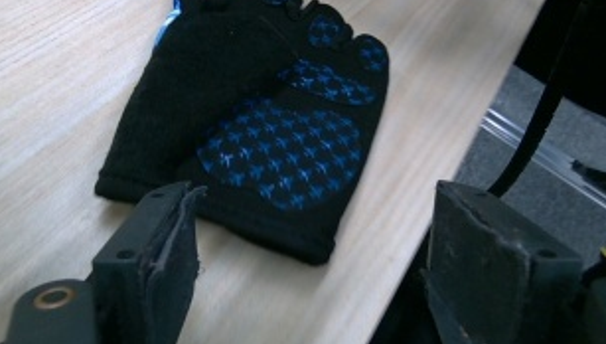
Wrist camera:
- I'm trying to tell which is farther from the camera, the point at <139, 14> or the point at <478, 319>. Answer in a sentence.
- It's the point at <139, 14>.
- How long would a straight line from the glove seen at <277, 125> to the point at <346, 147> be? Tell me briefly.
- ~2.4 cm
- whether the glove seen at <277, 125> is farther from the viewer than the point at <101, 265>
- Yes.
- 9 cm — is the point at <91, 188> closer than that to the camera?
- No.
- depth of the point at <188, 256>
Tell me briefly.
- Depth: 8.8 cm.
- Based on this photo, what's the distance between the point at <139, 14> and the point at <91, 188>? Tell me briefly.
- ~7.6 cm
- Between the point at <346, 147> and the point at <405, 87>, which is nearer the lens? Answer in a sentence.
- The point at <346, 147> is closer.
